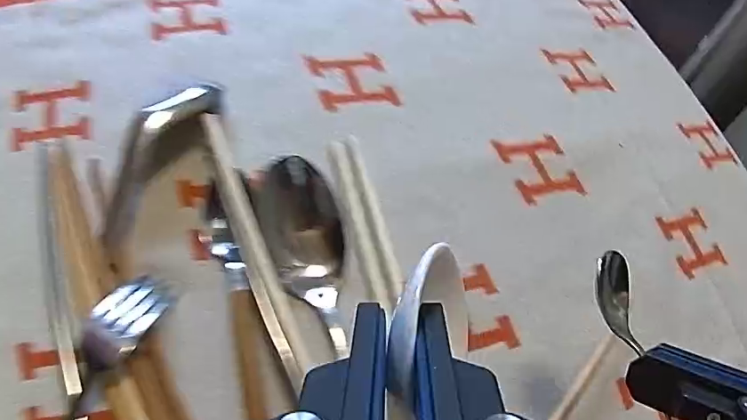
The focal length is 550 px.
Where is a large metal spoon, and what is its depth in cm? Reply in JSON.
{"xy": [300, 212], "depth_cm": 23.8}
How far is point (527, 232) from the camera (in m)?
0.287
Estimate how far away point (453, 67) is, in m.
0.351
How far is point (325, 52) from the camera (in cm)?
33.1
